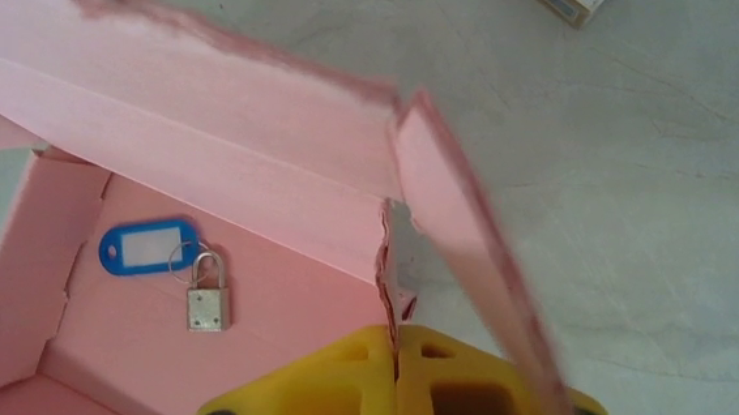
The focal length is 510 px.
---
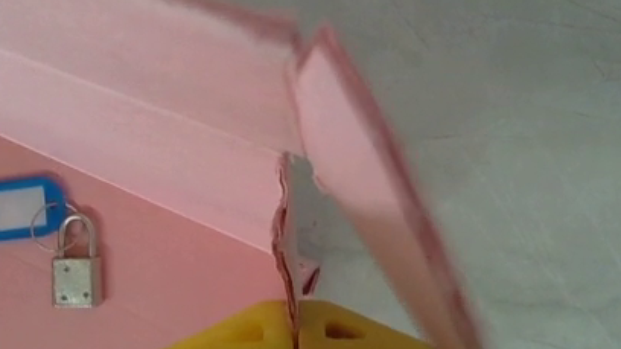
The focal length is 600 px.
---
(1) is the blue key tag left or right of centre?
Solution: left
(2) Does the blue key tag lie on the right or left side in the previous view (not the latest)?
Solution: left
